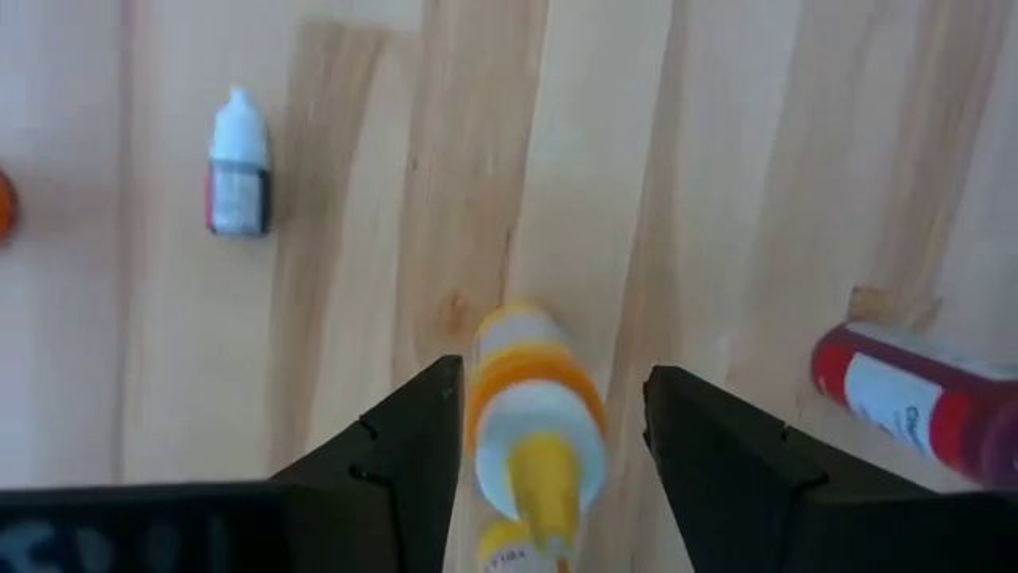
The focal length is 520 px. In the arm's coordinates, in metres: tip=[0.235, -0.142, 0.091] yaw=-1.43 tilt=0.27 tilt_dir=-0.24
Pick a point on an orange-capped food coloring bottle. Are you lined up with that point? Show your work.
Orange-capped food coloring bottle: at (557, 416)
Going straight down, the gripper lands at: (528, 335)
Offset right in the image ≈ -0.002 m
Offset up in the image ≈ -0.006 m
Image right, in the arm's axes = (cos(yaw), sin(yaw)) = (cos(-1.43), sin(-1.43)) = (0.140, -0.990)
Image up, in the arm's axes = (-sin(yaw), cos(yaw)) = (0.990, 0.140)
Move = offset right × image right + offset up × image up = -0.002 × (0.140, -0.990) + (-0.006) × (0.990, 0.140) = (-0.006, 0.001) m
Target = tip + move = (0.235, -0.142) + (-0.006, 0.001) = (0.229, -0.141) m
Distance to move = √((-0.006)² + 0.001²) = 0.006 m
Lined up (within 0.02 m)? 0.006 < 0.02, so yes
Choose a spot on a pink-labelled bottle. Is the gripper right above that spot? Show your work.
Pink-labelled bottle: at (939, 397)
Going straight down, the gripper lands at: (528, 335)
Offset right in the image ≈ 0.115 m
Offset up in the image ≈ -0.015 m
Image right, in the arm's axes = (cos(yaw), sin(yaw)) = (cos(-1.43), sin(-1.43)) = (0.140, -0.990)
Image up, in the arm's axes = (-sin(yaw), cos(yaw)) = (0.990, 0.140)
Move = offset right × image right + offset up × image up = 0.115 × (0.140, -0.990) + (-0.015) × (0.990, 0.140) = (0.001, -0.116) m
Target = tip + move = (0.235, -0.142) + (0.001, -0.116) = (0.236, -0.258) m
Distance to move = √(0.001² + (-0.116)²) = 0.116 m
Lined up (within 0.02 m)? 0.116 ≥ 0.02, so no
